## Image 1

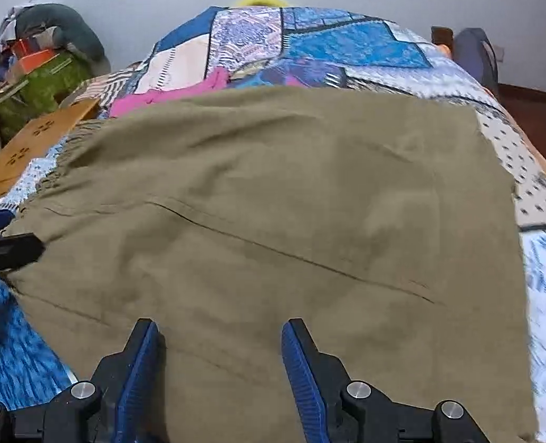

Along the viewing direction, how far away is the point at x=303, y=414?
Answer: It's roughly 3.1 in from the lens.
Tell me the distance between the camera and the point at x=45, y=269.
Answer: Depth: 5.5 in.
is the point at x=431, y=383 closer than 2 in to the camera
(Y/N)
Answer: N
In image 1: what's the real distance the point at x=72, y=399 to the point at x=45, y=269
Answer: 4.4 in or so.
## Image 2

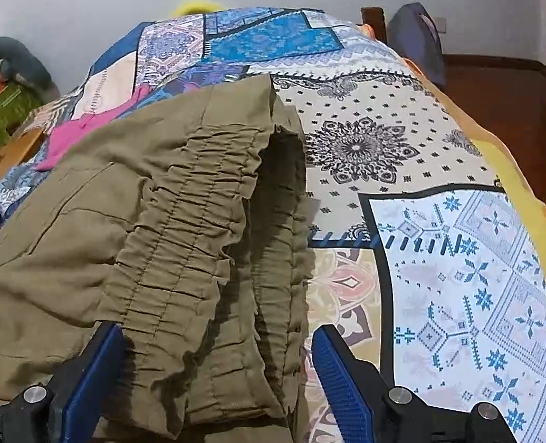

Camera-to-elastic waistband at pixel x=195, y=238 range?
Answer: I'd say 5.4 in.
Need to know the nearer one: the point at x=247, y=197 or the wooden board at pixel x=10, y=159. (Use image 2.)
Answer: The point at x=247, y=197 is in front.
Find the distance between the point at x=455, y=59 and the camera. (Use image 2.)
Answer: About 58.9 in.
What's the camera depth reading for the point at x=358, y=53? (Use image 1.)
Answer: Around 19.0 in.
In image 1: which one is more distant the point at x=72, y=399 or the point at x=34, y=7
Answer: The point at x=34, y=7 is further.
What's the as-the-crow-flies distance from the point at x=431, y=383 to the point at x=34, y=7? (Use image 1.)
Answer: About 79.7 in, straight-line.
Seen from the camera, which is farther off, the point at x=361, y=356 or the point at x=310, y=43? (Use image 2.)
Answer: Probably the point at x=310, y=43.
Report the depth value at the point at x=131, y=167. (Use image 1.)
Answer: The point at x=131, y=167 sits about 7.8 in away.
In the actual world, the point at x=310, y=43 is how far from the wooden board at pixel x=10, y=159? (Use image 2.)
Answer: Roughly 32.0 in.
